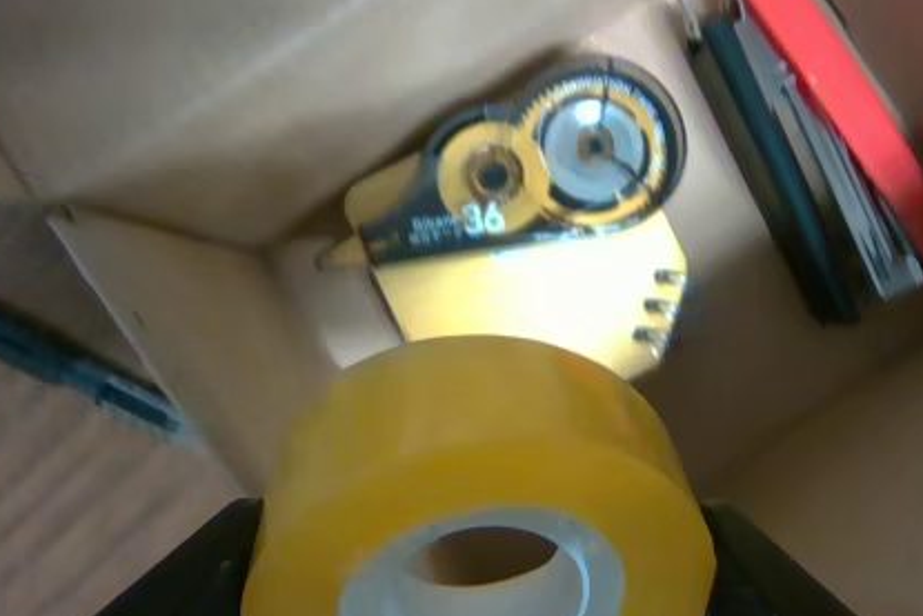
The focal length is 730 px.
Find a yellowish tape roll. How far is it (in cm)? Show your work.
Location: (477, 439)
Edge pixels: (265, 510), (697, 510)
Span in the image = 697 - 265 = 432 px
True span ≈ 4.5 cm
Depth = focal length × true span / span in the image = 730 × 4.5 / 432 = 7.6 cm
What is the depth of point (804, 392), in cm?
20.9
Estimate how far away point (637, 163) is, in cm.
18.6
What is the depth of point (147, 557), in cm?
20.8
